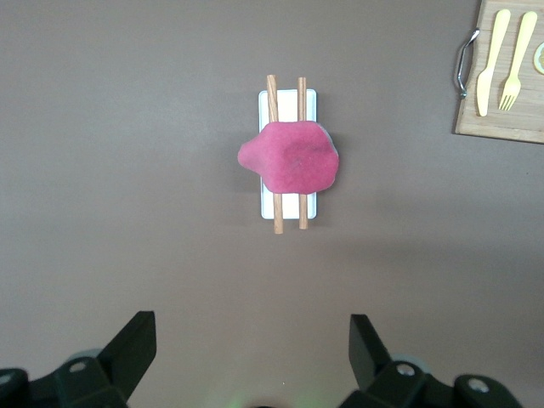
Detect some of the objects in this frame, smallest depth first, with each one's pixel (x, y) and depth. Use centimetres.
- wooden stick: [271, 79], 49.3 cm
- wooden stick: [302, 85], 51.2 cm
- pink plush toy: [301, 157], 51.8 cm
- yellow plastic knife: [502, 19], 55.8 cm
- yellow plastic fork: [512, 84], 56.6 cm
- wooden tray: [524, 122], 58.1 cm
- white rectangular tray: [286, 99], 60.9 cm

